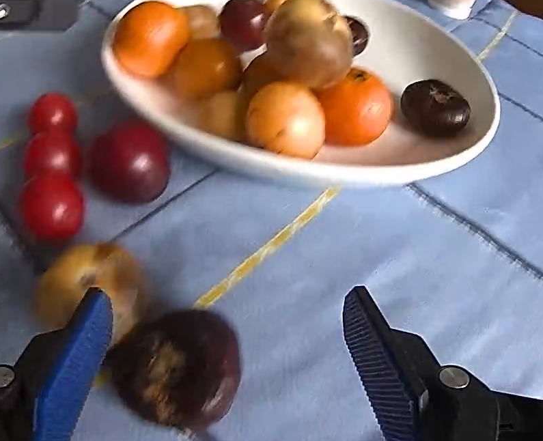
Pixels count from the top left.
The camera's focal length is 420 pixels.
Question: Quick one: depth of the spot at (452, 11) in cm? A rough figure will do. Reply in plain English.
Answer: Maybe 41 cm.

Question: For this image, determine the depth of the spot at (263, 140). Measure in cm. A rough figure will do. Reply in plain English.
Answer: Roughly 19 cm from the viewpoint.

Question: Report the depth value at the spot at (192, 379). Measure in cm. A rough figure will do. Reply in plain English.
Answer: Maybe 13 cm.

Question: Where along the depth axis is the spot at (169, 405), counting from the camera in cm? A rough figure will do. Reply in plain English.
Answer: That's 13 cm.

